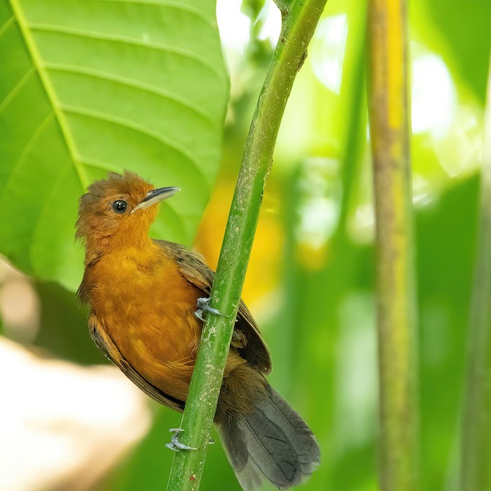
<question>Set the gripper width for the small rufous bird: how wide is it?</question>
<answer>5.2 centimetres</answer>
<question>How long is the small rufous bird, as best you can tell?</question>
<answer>13.5 centimetres</answer>
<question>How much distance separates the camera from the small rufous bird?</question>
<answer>46.7 centimetres</answer>
